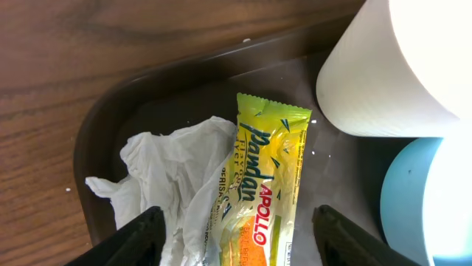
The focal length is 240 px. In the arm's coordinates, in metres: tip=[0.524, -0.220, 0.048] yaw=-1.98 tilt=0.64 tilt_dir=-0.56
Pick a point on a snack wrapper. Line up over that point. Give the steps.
Snack wrapper: pixel (251, 221)
Spot straight below the gripper: (230, 211)
Gap right in the picture ≈ 0.011 m
Gap up in the picture ≈ -0.005 m
Picture right, in the arm's axes = (cos(yaw), sin(yaw)) = (cos(-1.98), sin(-1.98)) = (-0.398, -0.917)
Picture up, in the arm's axes = (-sin(yaw), cos(yaw)) = (0.917, -0.398)
Move = gap right × picture right + gap up × picture up = 0.011 × (-0.398, -0.917) + (-0.005) × (0.917, -0.398) = (-0.009, -0.008) m
Target = tip + move = (0.524, -0.220) + (-0.009, -0.008) = (0.515, -0.228) m
Distance to move = √((-0.009)² + (-0.008)²) = 0.012 m
Already lined up (within 0.02 m)? 0.012 < 0.02, so yes
